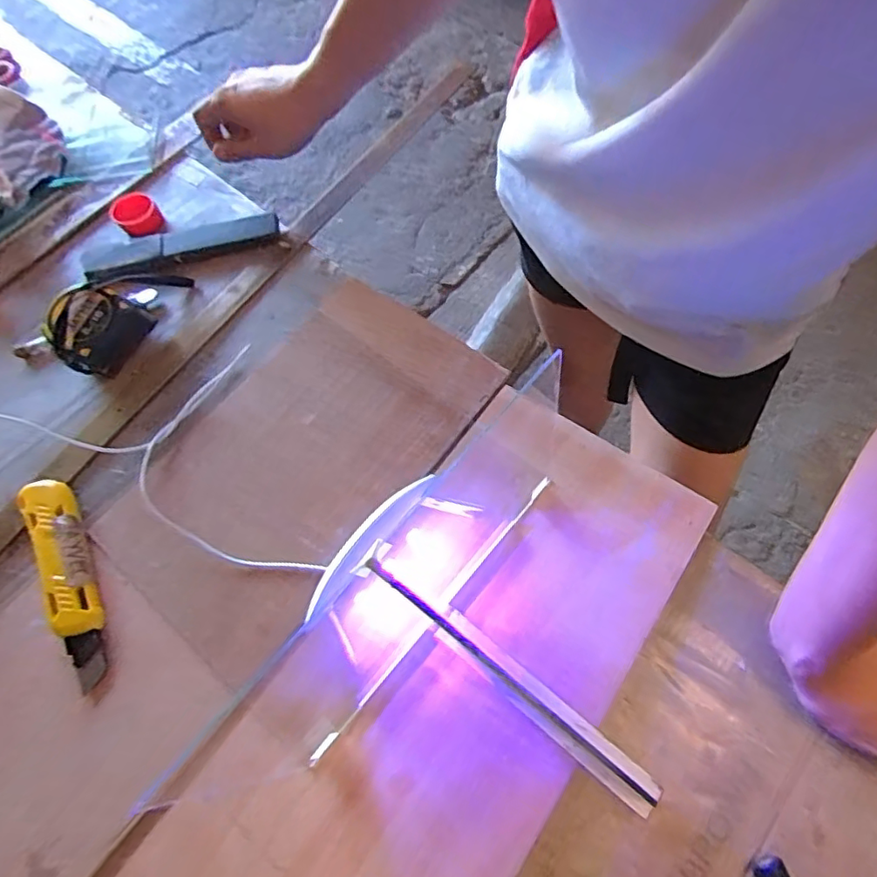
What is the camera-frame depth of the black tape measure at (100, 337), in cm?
48.7
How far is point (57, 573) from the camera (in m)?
0.400
